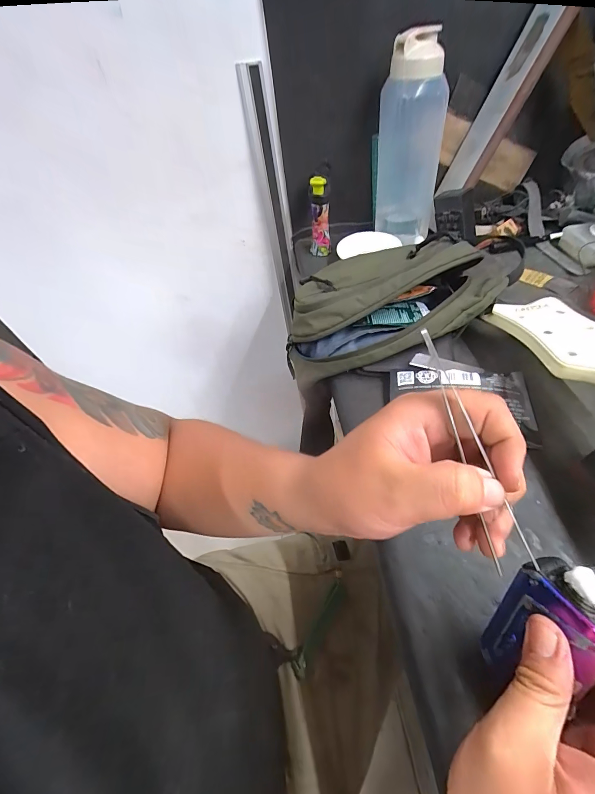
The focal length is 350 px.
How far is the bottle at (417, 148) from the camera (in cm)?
52.0
